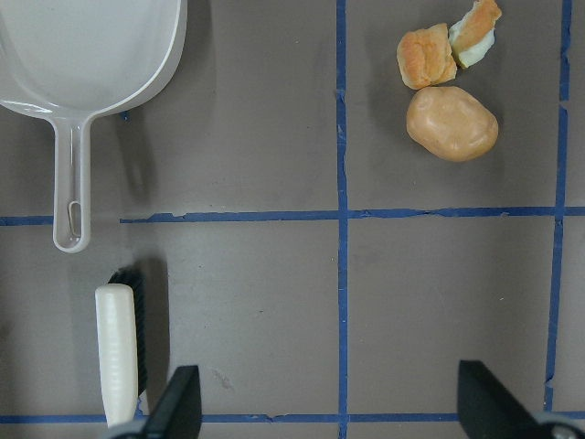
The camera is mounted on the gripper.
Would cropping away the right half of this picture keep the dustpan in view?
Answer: Yes
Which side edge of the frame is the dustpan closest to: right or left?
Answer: Left
